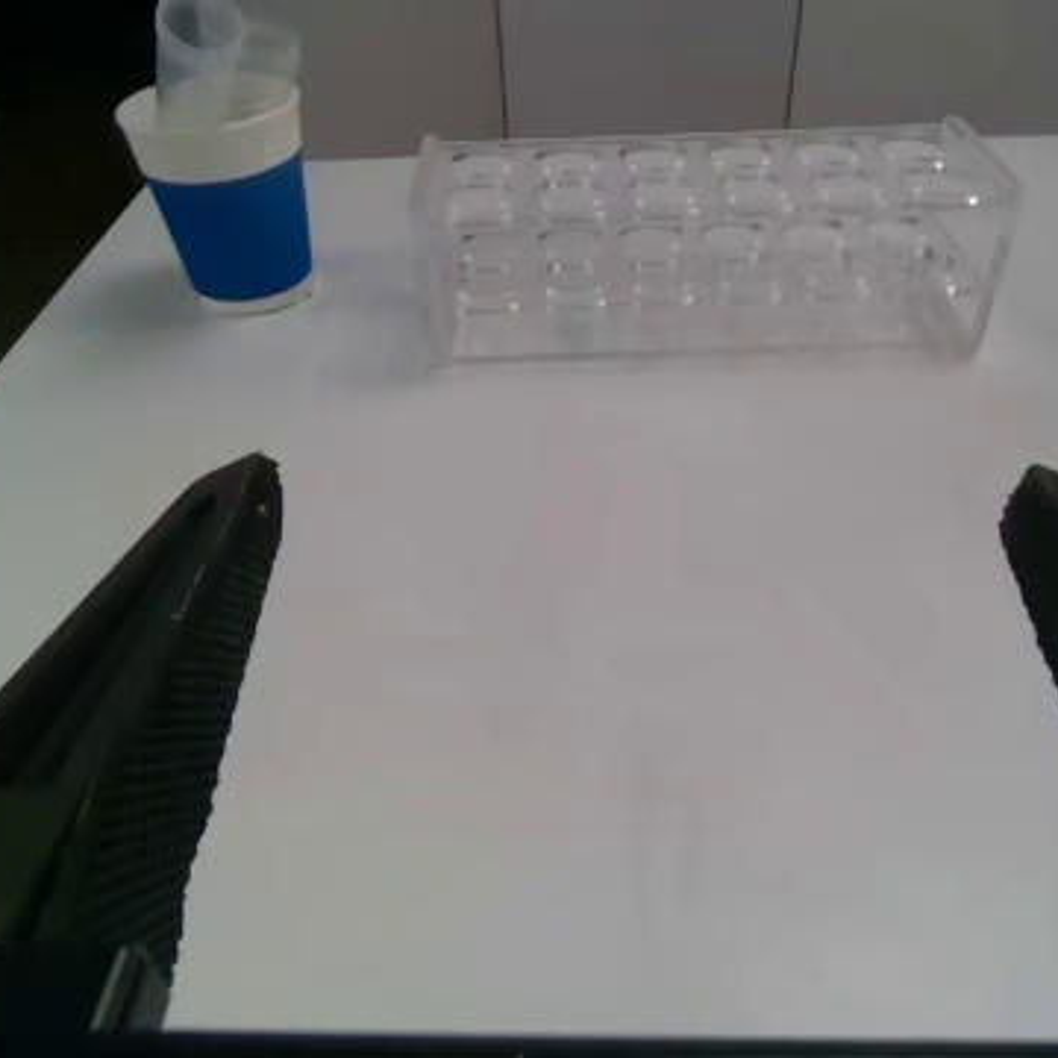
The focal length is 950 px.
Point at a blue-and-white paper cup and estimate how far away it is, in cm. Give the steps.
Position in the image: (221, 171)
Edges: (156, 204), (305, 192)
Span in pixels = sqrt((305 - 156)^2 + (204 - 192)^2) = 149 px
True span: about 6.5 cm
Distance = focal length * true span / span in pixels = 950 * 6.5 / 149 = 41.4 cm
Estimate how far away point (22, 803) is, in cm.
7.0
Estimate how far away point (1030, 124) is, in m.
1.112
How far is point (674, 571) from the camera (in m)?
0.315
